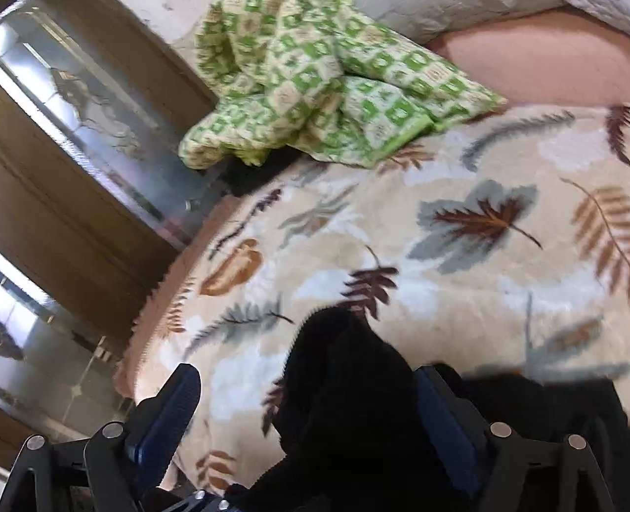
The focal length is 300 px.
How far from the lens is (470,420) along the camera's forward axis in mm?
72

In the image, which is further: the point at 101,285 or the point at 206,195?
the point at 206,195

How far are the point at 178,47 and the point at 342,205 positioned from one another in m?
1.101

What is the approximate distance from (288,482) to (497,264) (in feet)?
0.826

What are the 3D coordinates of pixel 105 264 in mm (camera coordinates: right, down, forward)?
(-715, 12, 861)

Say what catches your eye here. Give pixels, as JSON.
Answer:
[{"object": "wooden mirrored wardrobe", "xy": [49, 166]}]

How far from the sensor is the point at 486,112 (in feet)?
1.359

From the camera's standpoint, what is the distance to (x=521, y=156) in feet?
1.024

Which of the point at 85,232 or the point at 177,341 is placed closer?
the point at 177,341

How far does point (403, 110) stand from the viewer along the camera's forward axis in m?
0.422

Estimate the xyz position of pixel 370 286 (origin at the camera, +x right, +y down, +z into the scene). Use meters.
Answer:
(0.060, 0.032, 0.323)

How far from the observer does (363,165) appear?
1.584 feet

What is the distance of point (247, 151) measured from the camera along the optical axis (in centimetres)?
63.6

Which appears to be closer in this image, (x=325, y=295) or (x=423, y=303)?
(x=423, y=303)

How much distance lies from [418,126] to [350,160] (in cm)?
13.6

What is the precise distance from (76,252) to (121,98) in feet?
1.889

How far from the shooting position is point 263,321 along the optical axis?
36.8cm

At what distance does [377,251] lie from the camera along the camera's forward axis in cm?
35.2
